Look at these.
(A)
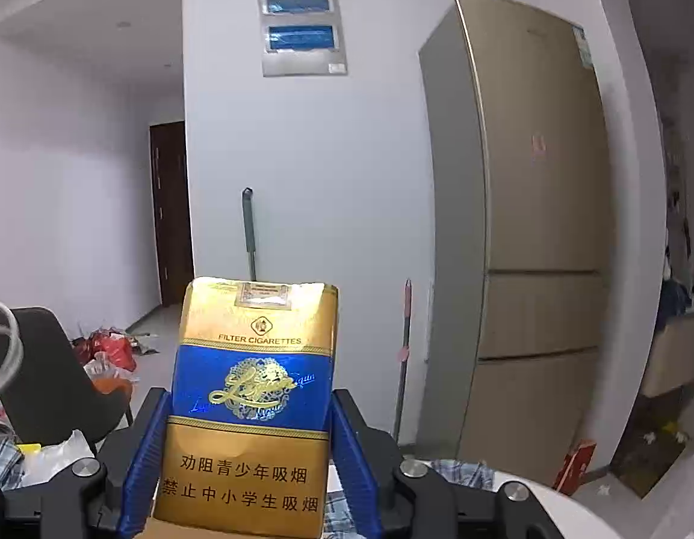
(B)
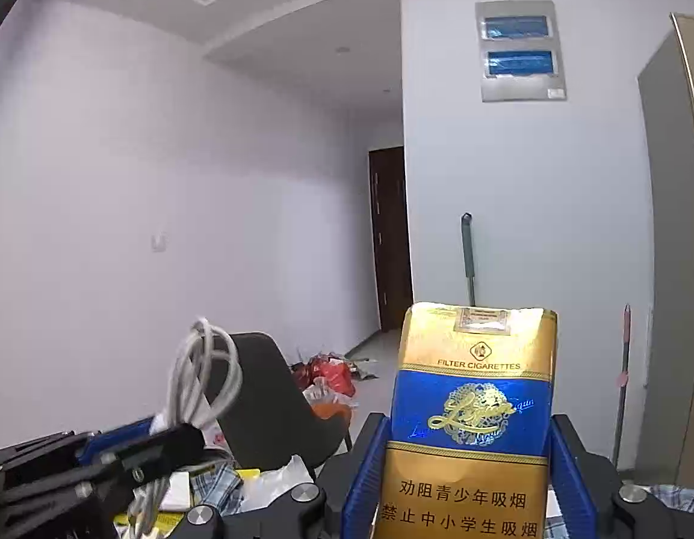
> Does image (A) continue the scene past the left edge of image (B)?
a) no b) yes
a) no
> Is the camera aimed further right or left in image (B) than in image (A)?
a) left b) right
a) left
